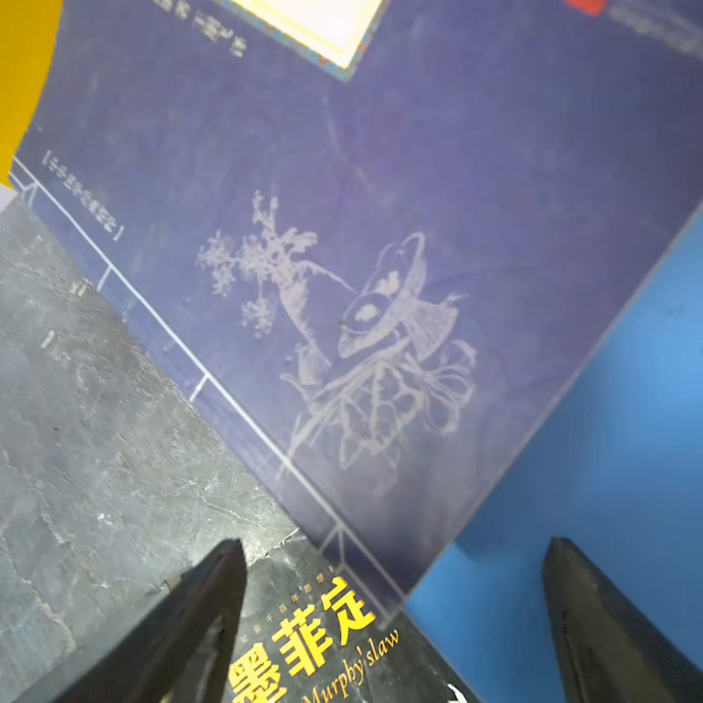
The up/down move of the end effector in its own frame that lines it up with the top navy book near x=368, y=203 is 7 cm up.
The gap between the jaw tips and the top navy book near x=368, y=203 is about 8 cm.
